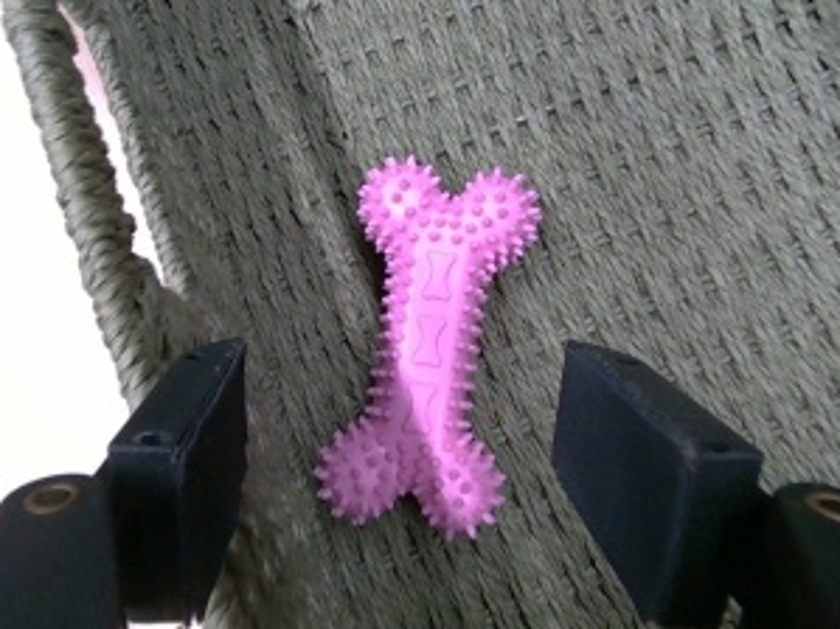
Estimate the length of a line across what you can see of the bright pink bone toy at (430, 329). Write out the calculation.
Physical size ≈ 9.4 cm
Endpoints: (409, 492), (449, 192)
Apparent size = sqrt((449 - 409)^2 + (492 - 192)^2) = 303 px
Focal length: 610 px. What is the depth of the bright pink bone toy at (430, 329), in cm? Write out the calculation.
Distance from the camera = focal length * physical size / apparent size = 610 * 9.4 / 303 = 18.9 cm
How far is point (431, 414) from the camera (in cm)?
18.4
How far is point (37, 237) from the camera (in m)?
0.239
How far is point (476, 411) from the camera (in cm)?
21.0
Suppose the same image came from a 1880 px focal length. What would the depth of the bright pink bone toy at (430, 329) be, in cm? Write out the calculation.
Distance from the camera = focal length * physical size / apparent size = 1880 * 9.4 / 303 = 58.3 cm
